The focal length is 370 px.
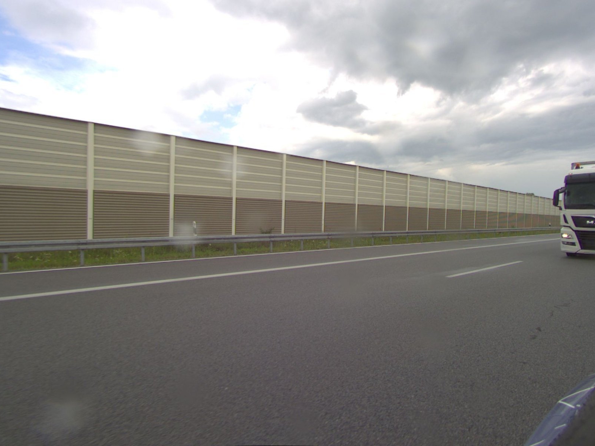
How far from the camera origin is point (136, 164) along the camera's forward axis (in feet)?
59.0

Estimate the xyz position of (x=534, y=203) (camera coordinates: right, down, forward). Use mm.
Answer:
(39086, -3125, 63705)

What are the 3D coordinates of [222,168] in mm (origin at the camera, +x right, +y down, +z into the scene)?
(-4413, -3111, 21499)

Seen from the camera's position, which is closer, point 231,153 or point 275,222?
point 231,153

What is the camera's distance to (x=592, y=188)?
16.9 metres

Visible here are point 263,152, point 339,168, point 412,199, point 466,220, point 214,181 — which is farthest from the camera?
point 466,220

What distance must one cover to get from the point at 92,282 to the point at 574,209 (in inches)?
692

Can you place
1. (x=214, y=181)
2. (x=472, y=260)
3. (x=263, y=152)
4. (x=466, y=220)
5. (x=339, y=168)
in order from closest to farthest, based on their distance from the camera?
(x=472, y=260), (x=214, y=181), (x=263, y=152), (x=339, y=168), (x=466, y=220)

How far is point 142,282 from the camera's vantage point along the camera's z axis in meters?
8.21

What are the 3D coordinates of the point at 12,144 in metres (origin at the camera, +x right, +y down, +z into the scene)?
(-11.74, -3.10, 14.47)

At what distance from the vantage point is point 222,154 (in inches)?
846

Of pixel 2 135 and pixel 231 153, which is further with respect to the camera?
pixel 231 153

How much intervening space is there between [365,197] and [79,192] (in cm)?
2168

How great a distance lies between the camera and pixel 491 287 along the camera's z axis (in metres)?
8.41

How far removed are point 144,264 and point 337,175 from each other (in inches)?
775

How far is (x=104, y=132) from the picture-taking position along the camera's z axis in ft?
55.4

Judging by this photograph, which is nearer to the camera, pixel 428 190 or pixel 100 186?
pixel 100 186

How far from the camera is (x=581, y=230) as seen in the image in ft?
50.7

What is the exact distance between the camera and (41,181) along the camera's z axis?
15.2 m

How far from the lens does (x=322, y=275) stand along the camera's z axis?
9.64 metres

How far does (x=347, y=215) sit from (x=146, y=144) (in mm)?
16414

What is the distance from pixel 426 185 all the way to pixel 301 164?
1768cm

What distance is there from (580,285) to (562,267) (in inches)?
156
